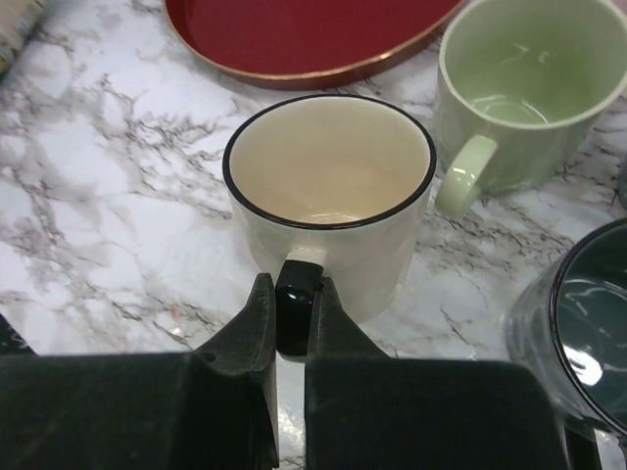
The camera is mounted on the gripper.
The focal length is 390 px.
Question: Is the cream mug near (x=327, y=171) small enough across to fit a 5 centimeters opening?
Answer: No.

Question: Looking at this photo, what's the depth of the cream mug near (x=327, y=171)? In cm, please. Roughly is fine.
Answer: 20 centimeters.

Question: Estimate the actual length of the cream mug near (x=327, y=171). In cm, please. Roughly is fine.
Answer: 11 centimeters.

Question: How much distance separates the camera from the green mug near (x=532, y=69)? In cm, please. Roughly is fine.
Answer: 24 centimeters.

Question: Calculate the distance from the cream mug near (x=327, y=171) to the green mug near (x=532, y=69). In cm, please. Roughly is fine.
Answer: 15 centimeters.

